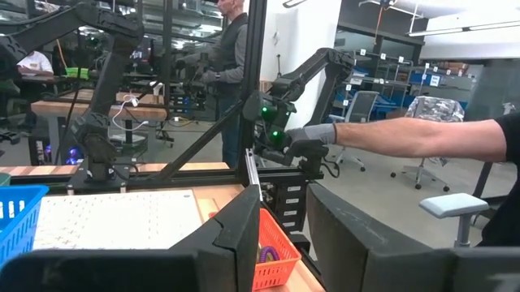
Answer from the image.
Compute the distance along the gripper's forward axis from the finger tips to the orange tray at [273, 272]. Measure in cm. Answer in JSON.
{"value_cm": 20.1}
